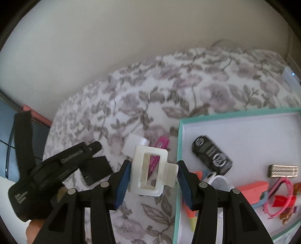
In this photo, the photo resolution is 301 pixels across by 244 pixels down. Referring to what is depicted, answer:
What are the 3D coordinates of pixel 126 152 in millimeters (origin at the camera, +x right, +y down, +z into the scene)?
(-48, 39, 211)

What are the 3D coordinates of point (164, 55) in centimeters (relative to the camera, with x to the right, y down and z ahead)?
(4.0, -25.3, 32.0)

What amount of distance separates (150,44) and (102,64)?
0.23m

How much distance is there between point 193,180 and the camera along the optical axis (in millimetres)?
81

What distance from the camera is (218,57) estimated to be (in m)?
0.23

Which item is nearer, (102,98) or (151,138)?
(151,138)

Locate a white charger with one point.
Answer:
[134, 144]

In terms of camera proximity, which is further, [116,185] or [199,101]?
[199,101]

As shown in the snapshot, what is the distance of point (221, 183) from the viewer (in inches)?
5.06

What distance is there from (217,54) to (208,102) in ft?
0.61

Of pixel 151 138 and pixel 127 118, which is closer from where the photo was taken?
pixel 151 138

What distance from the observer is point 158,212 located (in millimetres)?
169

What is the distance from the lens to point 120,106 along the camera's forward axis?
11.93 inches

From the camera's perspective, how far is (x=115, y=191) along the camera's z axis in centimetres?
7.0

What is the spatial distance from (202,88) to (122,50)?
13.18 inches

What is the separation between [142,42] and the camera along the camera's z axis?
1.030 feet

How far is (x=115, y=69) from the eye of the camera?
1.418 ft

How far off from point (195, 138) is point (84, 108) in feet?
1.41

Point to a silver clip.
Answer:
[283,171]

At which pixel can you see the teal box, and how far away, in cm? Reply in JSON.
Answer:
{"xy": [179, 135], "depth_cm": 17.6}

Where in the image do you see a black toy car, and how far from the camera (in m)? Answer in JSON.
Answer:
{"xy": [211, 155], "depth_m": 0.145}
